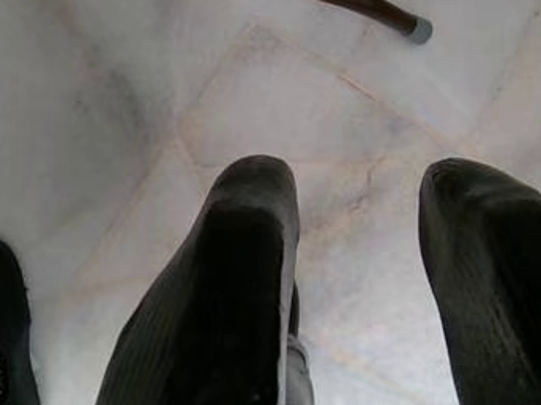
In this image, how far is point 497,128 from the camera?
0.653m

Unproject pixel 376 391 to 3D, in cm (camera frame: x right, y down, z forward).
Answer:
(10.5, 18.6, 64.8)

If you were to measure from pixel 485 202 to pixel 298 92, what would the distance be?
596 mm

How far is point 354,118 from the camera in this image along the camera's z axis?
2.159ft

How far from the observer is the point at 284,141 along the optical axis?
0.660 metres

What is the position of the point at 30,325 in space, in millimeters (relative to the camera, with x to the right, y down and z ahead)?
(-244, 125, 666)

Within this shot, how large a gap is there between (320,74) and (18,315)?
0.393 meters

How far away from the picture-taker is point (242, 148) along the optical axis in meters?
0.662

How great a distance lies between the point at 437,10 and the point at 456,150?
15.2 cm

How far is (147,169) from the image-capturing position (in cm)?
66.4

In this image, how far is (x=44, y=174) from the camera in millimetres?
669

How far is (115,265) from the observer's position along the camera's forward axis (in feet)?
2.172

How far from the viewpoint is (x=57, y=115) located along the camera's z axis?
0.670m

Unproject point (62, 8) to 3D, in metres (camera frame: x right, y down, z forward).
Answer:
(-0.225, -0.209, 0.674)

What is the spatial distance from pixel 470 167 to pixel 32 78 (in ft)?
2.162

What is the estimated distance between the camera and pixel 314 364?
2.140 feet

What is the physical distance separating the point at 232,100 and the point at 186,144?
0.218ft

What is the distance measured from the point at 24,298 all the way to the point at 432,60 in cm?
48.9
